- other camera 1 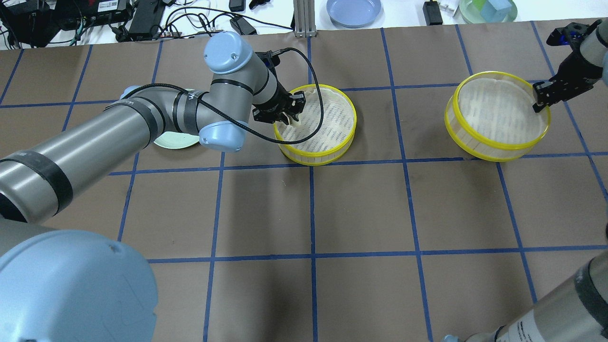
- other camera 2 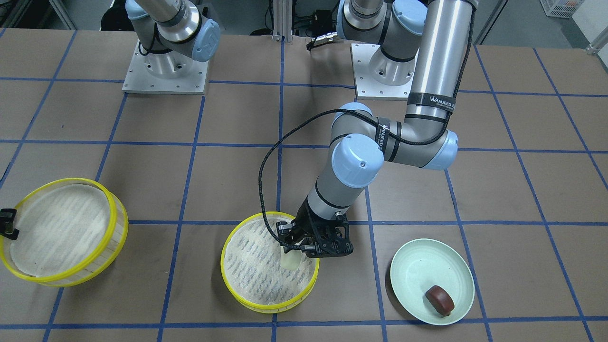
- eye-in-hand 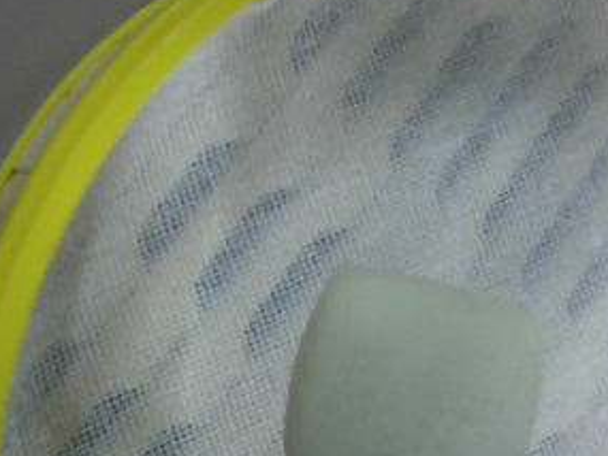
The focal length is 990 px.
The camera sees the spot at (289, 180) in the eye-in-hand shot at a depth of 20.7 cm.
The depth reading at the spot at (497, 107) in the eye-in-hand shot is 22.0 cm.
